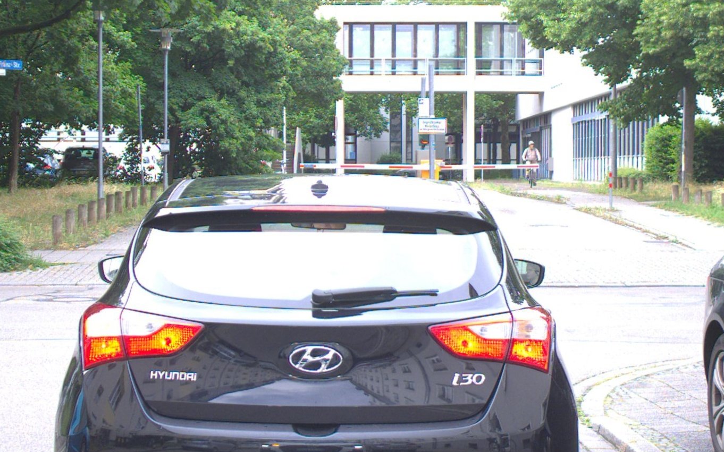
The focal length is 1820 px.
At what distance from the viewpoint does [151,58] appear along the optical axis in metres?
55.8

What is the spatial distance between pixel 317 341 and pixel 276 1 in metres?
55.2

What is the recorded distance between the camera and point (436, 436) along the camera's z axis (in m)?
5.61

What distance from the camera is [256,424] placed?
18.4 feet

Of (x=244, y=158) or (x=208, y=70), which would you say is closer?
(x=208, y=70)

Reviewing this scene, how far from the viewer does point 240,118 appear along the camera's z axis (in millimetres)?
55997

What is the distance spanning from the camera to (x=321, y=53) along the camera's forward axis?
6440 centimetres

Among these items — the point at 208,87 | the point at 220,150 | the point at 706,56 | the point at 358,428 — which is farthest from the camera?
the point at 220,150

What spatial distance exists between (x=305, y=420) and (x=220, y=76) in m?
51.7

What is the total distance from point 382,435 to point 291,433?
297 mm

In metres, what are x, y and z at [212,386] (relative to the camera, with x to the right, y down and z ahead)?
(-0.47, 0.50, 5.70)

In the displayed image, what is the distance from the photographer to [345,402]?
5.62 metres

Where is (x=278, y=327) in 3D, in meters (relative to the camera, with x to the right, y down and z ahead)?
(-0.26, 0.32, 5.68)

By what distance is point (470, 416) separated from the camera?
5653mm

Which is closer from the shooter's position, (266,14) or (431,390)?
(431,390)

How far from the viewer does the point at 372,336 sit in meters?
5.71

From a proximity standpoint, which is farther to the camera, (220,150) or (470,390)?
(220,150)

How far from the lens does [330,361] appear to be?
5616 millimetres

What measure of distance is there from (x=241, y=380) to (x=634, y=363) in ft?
29.5

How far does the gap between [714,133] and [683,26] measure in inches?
436

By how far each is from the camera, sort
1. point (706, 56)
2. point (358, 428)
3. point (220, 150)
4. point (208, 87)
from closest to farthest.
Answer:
1. point (358, 428)
2. point (706, 56)
3. point (208, 87)
4. point (220, 150)

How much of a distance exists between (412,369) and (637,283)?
18.3 m

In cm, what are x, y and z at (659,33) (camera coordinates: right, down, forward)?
(743, -479, 4541)
